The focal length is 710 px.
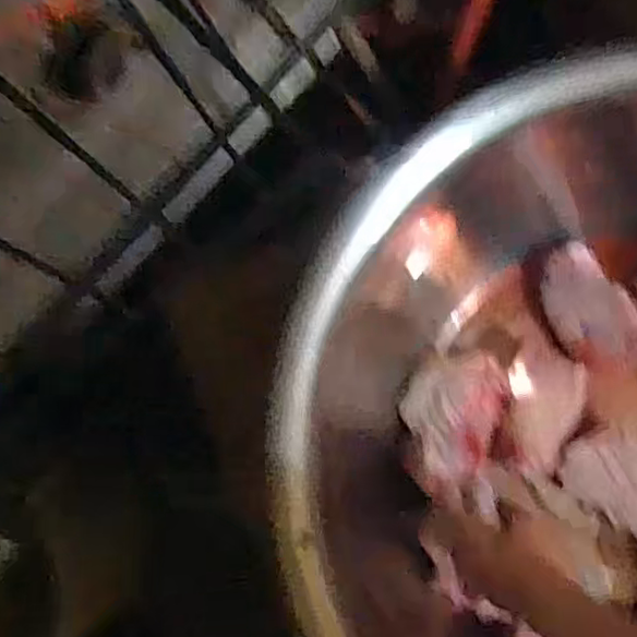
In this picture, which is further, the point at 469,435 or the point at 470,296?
the point at 470,296

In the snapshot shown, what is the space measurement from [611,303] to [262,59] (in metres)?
0.360

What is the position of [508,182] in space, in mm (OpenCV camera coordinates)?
(181, -128, 660)

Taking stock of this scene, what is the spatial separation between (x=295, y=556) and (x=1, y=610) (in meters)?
0.643

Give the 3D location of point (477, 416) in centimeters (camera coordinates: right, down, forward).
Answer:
(14.1, 8.7, 60.8)

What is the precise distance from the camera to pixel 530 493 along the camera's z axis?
2.143 feet

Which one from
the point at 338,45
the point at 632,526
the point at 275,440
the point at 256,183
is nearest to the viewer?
the point at 275,440

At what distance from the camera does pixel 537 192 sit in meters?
0.647

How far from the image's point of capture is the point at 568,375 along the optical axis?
61.1 cm

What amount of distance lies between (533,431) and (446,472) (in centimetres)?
8.7

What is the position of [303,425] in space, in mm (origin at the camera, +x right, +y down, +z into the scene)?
(-9, 76, 495)

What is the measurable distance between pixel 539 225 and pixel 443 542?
30.5 centimetres

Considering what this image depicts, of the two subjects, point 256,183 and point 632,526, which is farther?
point 256,183

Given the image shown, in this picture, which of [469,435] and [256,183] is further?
[256,183]

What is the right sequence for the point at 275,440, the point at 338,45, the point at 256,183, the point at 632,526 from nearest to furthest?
the point at 275,440 → the point at 632,526 → the point at 338,45 → the point at 256,183

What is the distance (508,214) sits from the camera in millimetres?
660

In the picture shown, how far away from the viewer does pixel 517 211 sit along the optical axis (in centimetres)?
65.7

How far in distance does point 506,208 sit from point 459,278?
3.12 inches

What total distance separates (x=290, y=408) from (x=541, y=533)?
322mm

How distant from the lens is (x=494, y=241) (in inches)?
26.21

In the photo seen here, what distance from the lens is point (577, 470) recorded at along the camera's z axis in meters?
0.609

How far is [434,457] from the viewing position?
0.619m

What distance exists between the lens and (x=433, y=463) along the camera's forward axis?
617 millimetres
